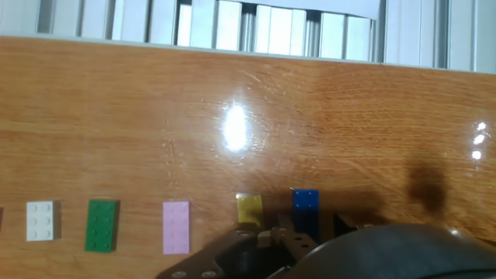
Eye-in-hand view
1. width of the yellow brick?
1.6 centimeters
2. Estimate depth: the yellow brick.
22.8 centimeters
